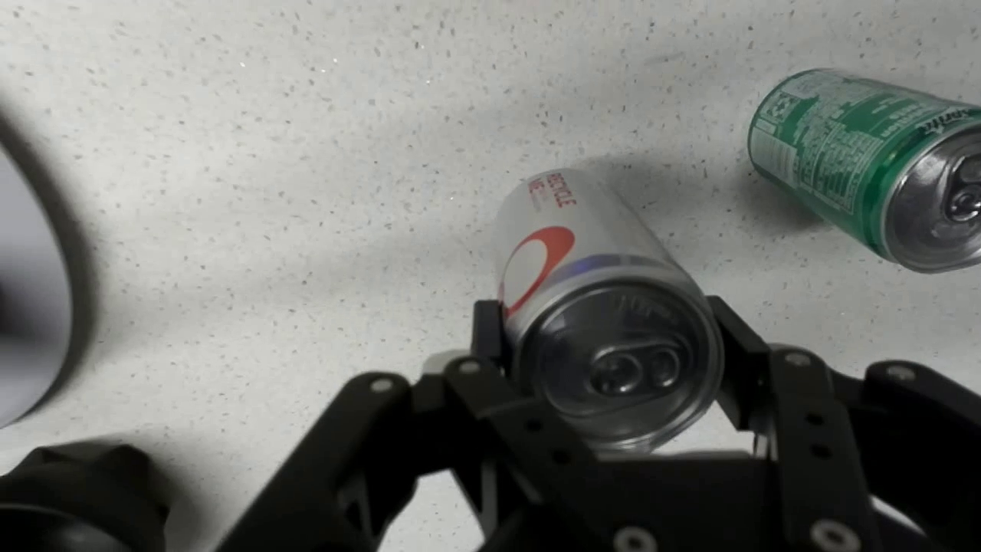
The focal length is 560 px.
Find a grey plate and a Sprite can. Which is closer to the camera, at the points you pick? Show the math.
Grey plate: at (31, 291), depth ≈ 28.4 cm
Sprite can: at (858, 164), depth ≈ 19.6 cm
Depths: 19.6 < 28.4
Closer to the camera: Sprite can
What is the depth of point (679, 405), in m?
0.15
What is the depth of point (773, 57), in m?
0.26
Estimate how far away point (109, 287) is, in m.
0.29
